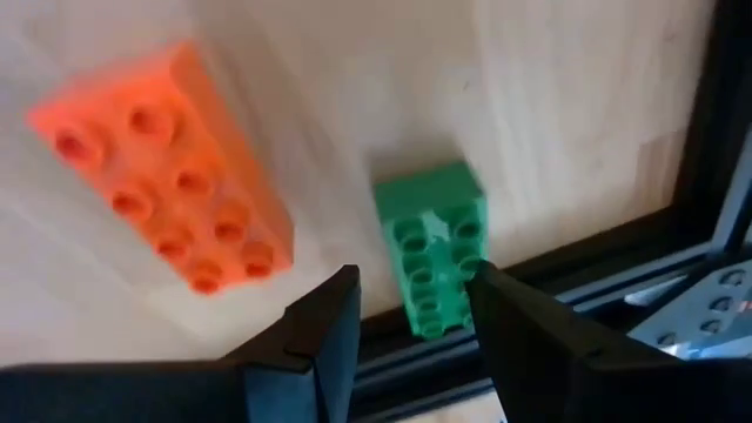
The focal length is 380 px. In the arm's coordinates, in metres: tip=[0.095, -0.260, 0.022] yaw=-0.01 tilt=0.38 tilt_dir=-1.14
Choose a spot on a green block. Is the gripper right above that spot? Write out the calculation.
Green block: at (434, 240)
Spot straight below the gripper: (407, 258)
Offset right in the picture: about 0.007 m
Offset up in the picture: about 0.006 m
Picture right, in the arm's axes = (cos(yaw), sin(yaw)) = (cos(-0.01), sin(-0.01)) = (1.000, -0.010)
Picture up, in the arm's axes = (-sin(yaw), cos(yaw)) = (0.010, 1.000)
Move = offset right * picture right + offset up * picture up = 0.007 * (1.000, -0.010) + 0.006 * (0.010, 1.000) = (0.007, 0.006) m
New position = tip + move = (0.095, -0.260) + (0.007, 0.006) = (0.102, -0.254) m
Length of the move = sqrt(0.007^2 + 0.006^2) = 0.009 m
Lined up (within 0.02 m)? 0.009 < 0.02, so yes
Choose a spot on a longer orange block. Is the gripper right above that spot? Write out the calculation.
Longer orange block: at (165, 165)
Spot straight below the gripper: (407, 258)
Offset right in the picture: about -0.057 m
Offset up in the picture: about 0.038 m
Picture right, in the arm's axes = (cos(yaw), sin(yaw)) = (cos(-0.01), sin(-0.01)) = (1.000, -0.010)
Picture up, in the arm's axes = (-sin(yaw), cos(yaw)) = (0.010, 1.000)
Move = offset right * picture right + offset up * picture up = -0.057 * (1.000, -0.010) + 0.038 * (0.010, 1.000) = (-0.057, 0.039) m
New position = tip + move = (0.095, -0.260) + (-0.057, 0.039) = (0.038, -0.221) m
Length of the move = sqrt((-0.057)^2 + 0.039^2) = 0.069 m
Lined up (within 0.02 m)? 0.069 >= 0.02, so no
